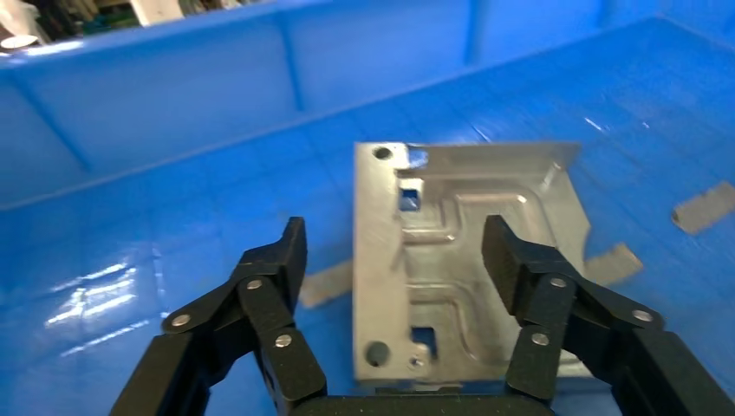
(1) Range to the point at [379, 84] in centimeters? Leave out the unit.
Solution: 29.2
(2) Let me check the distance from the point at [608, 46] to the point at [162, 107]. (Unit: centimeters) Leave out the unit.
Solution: 38.0
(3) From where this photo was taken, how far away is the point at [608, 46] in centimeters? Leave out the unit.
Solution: 34.6
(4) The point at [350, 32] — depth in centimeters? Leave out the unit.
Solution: 25.3
